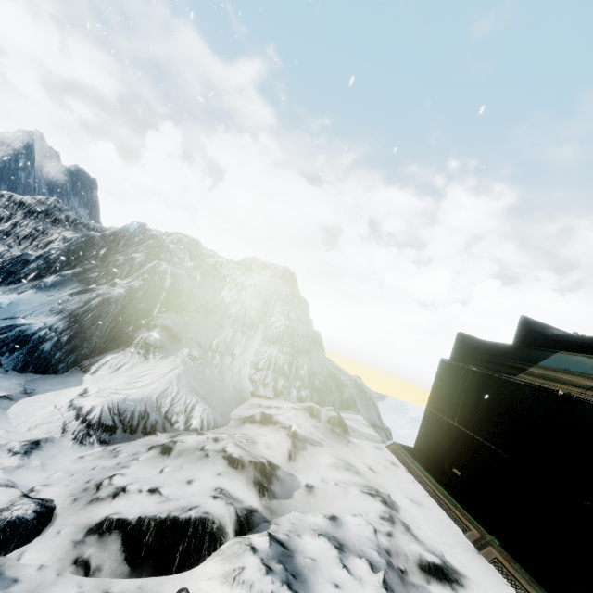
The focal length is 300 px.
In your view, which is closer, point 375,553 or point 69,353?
point 375,553

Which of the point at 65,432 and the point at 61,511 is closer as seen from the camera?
the point at 61,511

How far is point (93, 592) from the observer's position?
2854 millimetres

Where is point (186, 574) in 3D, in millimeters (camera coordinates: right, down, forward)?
(-1165, 2945, 3146)

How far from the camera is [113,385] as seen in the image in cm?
725

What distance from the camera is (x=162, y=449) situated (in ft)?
16.9

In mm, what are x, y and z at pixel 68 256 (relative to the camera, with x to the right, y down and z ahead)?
(-8401, -1483, 10906)

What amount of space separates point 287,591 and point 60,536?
8.92 ft

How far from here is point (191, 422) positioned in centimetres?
683

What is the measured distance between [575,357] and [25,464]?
403 inches

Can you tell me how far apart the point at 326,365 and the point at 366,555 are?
844cm

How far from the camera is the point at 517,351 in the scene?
293 inches

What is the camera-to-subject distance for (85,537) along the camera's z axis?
3389 mm

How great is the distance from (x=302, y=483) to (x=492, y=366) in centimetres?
541

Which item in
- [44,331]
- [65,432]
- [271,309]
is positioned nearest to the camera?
[65,432]

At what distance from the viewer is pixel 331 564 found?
330 centimetres

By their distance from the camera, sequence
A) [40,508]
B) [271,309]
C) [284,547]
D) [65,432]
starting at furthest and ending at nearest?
[271,309] → [65,432] → [40,508] → [284,547]

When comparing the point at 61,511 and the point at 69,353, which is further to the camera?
the point at 69,353

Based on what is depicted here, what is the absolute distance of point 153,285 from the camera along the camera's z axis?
412 inches

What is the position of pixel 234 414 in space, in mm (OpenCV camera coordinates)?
(-1671, 3203, 8039)

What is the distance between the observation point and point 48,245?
43.9 ft

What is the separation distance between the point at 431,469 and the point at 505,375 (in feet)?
9.50

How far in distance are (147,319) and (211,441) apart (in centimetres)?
604
